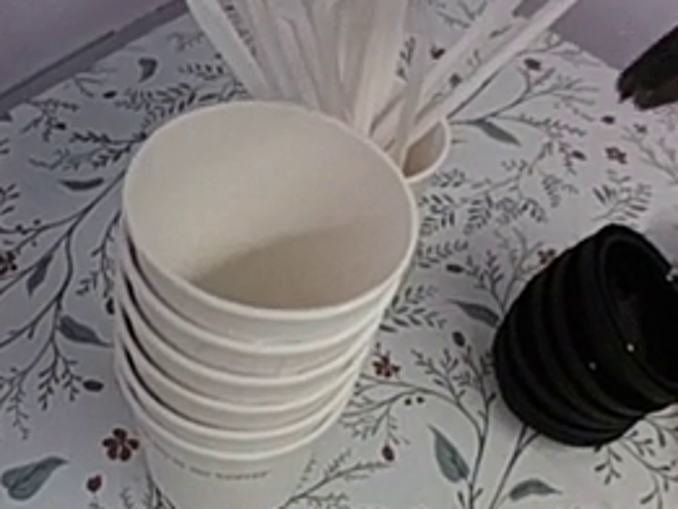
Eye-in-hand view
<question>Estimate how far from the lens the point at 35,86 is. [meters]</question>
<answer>Depth: 0.583 m.</answer>
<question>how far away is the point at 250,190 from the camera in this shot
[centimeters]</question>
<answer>It's 29.7 cm away.</answer>
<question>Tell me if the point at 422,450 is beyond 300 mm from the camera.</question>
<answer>yes</answer>
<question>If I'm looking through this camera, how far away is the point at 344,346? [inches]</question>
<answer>It's roughly 10.2 in from the lens.</answer>
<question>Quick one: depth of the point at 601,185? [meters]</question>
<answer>It's 0.584 m away.</answer>
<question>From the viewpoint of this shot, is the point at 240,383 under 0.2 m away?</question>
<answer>no</answer>
